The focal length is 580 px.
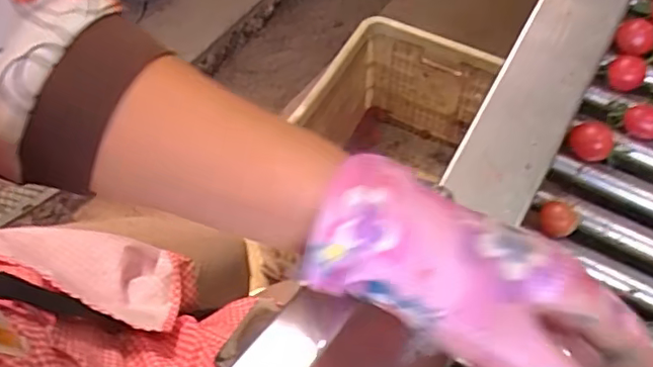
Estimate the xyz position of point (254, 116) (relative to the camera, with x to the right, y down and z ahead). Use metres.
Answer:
(-0.032, -0.030, 0.261)

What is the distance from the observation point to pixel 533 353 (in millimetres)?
215

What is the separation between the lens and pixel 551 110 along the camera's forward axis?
399mm

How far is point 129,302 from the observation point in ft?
1.78

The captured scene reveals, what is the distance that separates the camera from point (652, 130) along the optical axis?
1.347ft

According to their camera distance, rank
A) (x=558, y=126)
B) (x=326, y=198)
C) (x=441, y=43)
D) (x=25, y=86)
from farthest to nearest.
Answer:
(x=441, y=43)
(x=558, y=126)
(x=25, y=86)
(x=326, y=198)

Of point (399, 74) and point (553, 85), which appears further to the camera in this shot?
point (399, 74)

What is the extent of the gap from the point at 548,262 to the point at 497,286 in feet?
0.08

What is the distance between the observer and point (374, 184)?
0.747 ft

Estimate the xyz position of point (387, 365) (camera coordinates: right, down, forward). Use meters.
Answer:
(0.033, 0.097, 0.312)

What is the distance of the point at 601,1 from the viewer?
411 millimetres

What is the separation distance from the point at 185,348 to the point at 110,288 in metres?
0.09

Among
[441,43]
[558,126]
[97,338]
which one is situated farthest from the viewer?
[441,43]

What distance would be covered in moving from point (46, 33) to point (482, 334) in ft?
0.73

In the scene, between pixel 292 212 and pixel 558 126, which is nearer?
pixel 292 212

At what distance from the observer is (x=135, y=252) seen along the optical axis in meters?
0.58

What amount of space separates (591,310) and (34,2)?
10.82 inches

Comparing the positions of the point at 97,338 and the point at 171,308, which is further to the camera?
the point at 171,308

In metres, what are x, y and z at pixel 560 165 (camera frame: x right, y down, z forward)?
(0.172, -0.014, 0.425)

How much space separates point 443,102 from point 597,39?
794 millimetres

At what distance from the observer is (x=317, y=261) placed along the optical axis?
0.23m

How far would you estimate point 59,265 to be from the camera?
532mm
